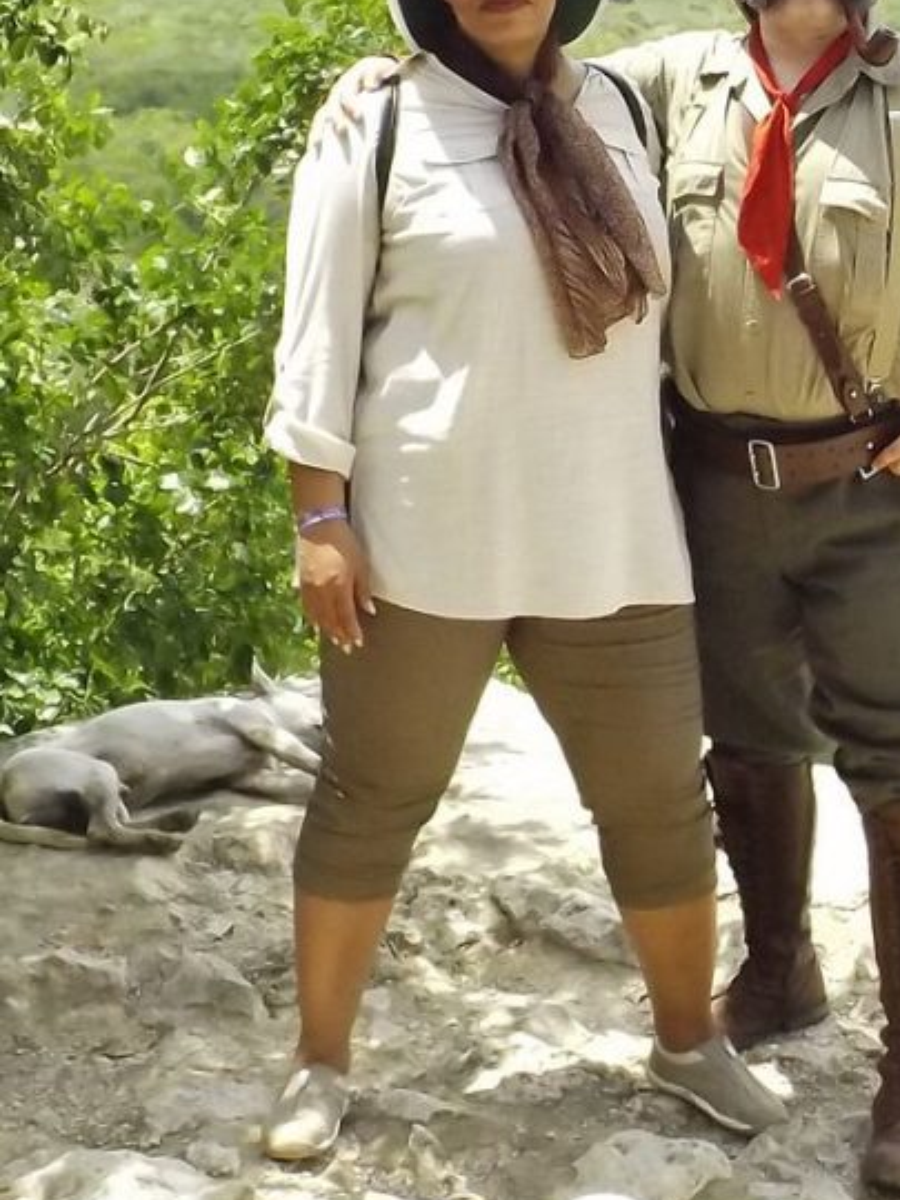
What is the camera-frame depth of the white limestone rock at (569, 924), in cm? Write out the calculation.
Opposite edges: (490, 892), (625, 936)
Physical size parallel to the image plane ≈ 26.0 cm
Apparent size = √((625 - 490)² + (936 - 892)²) = 142 px
Focal length ≈ 2210 px
Distance = focal length × physical size / apparent size = 2210 × 26.0 / 142 = 404.6 cm
